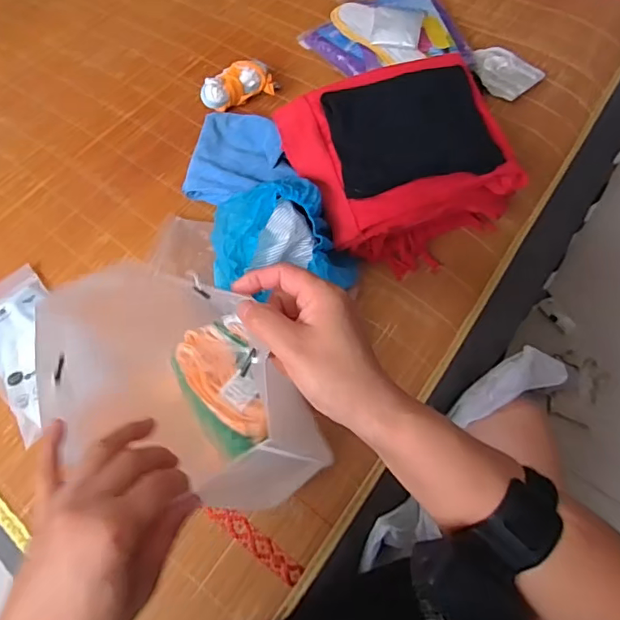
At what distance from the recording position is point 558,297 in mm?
2440

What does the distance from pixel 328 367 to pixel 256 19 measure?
89.0 centimetres

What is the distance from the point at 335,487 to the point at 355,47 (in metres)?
0.705

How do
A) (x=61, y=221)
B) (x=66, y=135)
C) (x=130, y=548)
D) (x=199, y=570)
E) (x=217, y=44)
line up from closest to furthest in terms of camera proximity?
(x=130, y=548) → (x=199, y=570) → (x=61, y=221) → (x=66, y=135) → (x=217, y=44)

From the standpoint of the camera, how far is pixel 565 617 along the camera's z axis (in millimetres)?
327

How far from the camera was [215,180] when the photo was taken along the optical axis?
711mm

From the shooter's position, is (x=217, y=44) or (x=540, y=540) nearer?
(x=540, y=540)

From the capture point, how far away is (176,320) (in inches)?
22.63

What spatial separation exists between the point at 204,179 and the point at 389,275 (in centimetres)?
29.8

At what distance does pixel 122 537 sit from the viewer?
286mm

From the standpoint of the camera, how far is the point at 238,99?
2.651 feet

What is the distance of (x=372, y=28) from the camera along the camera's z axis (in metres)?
0.819

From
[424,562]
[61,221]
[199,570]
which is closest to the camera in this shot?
[424,562]

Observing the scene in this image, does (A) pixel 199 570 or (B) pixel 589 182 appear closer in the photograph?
(A) pixel 199 570

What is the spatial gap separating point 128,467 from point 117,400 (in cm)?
22.1

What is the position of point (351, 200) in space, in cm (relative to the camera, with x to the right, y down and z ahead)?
(5.0, -13.9, 62.8)

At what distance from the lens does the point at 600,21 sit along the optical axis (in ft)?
3.271

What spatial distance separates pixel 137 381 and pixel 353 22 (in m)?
0.702

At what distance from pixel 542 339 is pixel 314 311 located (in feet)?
3.509

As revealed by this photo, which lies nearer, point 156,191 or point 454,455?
point 454,455

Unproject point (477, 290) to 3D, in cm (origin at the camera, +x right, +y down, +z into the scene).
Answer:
(22.6, -3.2, 71.3)

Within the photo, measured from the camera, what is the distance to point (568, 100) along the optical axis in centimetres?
86.5

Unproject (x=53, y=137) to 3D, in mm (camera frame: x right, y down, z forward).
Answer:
(-439, -295, 811)
